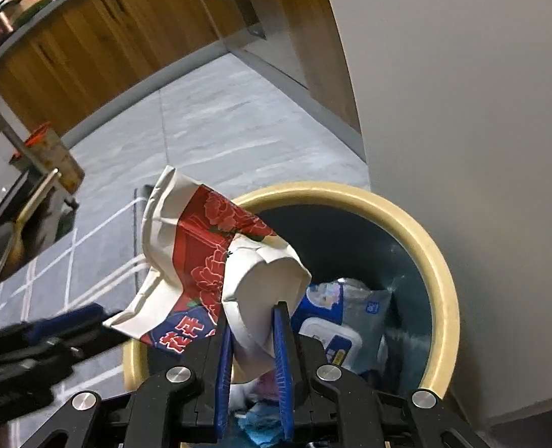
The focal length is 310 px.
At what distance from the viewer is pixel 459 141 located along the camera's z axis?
0.160m

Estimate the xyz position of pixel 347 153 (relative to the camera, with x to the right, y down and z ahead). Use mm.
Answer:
(167, -164, 695)

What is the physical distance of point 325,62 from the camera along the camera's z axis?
0.525 metres

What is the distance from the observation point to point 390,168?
27.5 centimetres

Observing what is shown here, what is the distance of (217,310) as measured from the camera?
0.126m

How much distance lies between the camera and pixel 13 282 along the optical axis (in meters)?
0.425

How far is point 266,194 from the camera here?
11.34 inches

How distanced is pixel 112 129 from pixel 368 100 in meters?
1.519

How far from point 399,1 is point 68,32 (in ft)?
5.606

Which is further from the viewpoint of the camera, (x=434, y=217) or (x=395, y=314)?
(x=395, y=314)

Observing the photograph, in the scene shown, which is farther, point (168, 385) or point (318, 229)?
point (318, 229)

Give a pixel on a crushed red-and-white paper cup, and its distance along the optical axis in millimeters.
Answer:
[214, 259], 123 millimeters

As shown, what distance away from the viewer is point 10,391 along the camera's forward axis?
70 mm

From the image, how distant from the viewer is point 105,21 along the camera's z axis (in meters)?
1.154

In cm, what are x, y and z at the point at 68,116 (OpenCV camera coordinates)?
(-115.9, -63.3, 140.2)

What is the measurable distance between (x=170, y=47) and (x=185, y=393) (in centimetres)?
174.4

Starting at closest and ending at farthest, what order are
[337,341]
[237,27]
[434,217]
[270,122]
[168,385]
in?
[168,385], [434,217], [337,341], [270,122], [237,27]

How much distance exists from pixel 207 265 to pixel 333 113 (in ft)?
2.023
